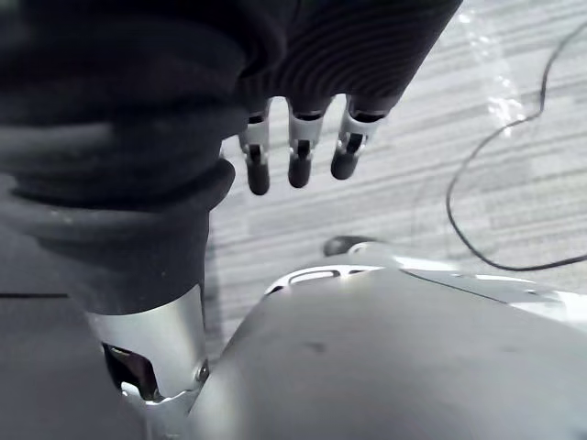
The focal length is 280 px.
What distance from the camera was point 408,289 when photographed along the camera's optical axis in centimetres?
16.8

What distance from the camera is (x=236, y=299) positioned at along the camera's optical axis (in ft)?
2.02

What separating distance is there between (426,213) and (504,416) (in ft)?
1.73

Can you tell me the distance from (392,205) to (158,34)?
587mm

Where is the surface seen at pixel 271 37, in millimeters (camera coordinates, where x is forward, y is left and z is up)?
(54, 3, 37)

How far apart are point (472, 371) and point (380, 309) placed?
0.07m

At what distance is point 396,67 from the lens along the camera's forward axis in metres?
0.08

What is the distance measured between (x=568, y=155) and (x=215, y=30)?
736 mm

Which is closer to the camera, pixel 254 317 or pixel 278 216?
pixel 254 317

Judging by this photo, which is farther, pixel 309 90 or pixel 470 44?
pixel 470 44

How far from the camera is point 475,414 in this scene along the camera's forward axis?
0.09 m

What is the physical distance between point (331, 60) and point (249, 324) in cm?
12.4

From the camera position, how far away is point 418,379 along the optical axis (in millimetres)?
97

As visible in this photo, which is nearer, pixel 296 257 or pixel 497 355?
pixel 497 355

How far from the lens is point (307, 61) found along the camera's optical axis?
0.07 meters

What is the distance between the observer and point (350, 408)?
8.6 cm

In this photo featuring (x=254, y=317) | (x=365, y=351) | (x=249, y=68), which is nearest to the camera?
(x=249, y=68)

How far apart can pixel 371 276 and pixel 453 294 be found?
0.163 ft

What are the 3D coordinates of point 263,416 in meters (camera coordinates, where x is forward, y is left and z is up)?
(0.086, 0.007, -0.058)

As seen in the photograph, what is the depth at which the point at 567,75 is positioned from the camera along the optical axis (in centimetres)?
55.5

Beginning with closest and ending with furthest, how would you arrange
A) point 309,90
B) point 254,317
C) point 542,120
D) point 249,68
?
point 249,68, point 309,90, point 254,317, point 542,120

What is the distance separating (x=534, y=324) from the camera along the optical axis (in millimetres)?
99

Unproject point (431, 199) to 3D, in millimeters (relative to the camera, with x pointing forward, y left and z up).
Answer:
(561, -294, 61)
